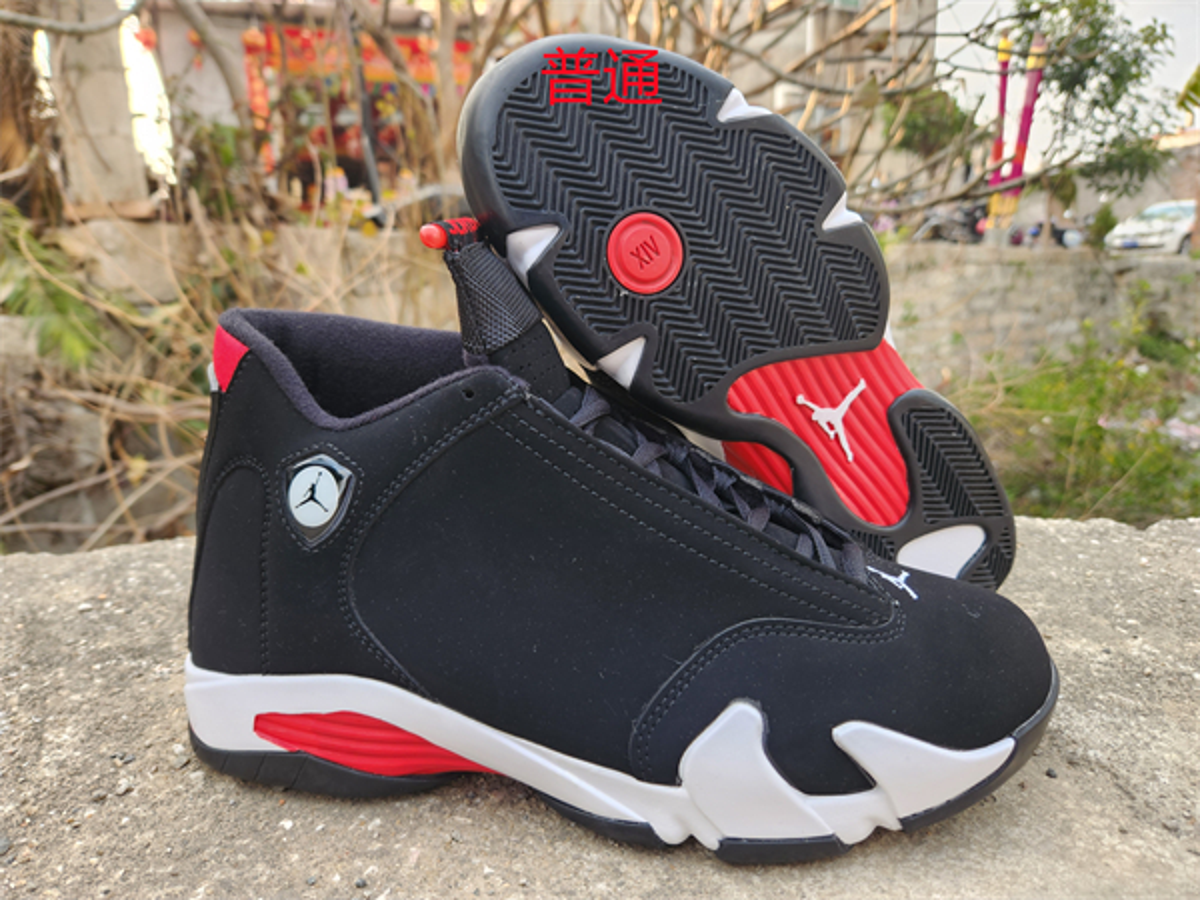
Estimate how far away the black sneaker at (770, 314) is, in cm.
38.0
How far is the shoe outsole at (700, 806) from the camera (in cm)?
27.4
